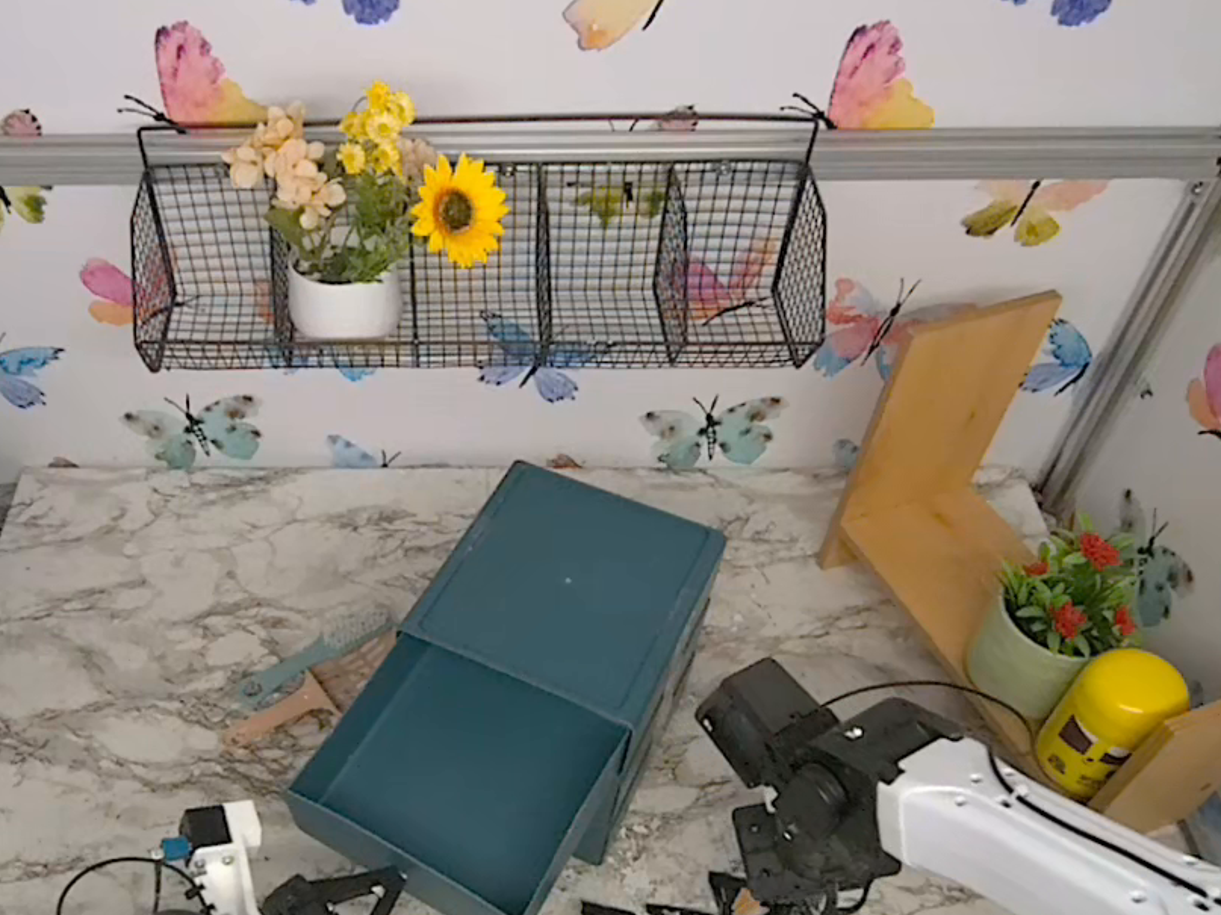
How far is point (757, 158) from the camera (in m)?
0.941
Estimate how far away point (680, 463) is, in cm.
125.5
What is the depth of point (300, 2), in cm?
88.6
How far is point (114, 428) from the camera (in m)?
1.211
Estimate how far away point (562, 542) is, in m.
0.885
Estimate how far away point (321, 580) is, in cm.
115.3
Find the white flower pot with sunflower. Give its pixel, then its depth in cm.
(366, 189), 87.5 cm
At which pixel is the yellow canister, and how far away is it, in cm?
(1118, 700), 84.2 cm
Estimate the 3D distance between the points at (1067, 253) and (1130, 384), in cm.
17.3
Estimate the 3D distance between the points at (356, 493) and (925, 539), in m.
0.578
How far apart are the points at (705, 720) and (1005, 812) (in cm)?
21.5
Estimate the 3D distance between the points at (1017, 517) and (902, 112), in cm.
46.4
